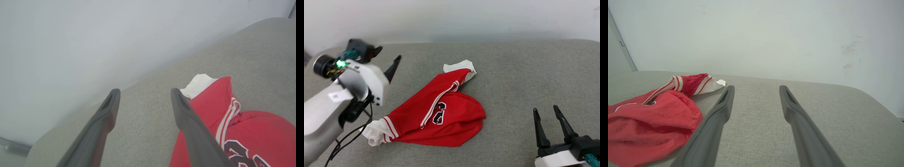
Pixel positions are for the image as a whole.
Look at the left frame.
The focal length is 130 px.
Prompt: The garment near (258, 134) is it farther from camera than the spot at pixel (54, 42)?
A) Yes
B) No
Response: B

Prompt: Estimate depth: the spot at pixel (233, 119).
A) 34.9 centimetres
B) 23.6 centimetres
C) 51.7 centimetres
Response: B

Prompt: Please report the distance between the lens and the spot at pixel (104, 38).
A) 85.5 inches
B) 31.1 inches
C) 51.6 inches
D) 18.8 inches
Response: D

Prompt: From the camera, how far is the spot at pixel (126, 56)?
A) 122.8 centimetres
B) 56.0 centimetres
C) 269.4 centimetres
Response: B

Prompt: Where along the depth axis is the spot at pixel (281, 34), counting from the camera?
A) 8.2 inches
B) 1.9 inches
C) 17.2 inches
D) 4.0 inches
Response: C

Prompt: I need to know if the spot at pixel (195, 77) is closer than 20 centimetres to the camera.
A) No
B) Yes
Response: A

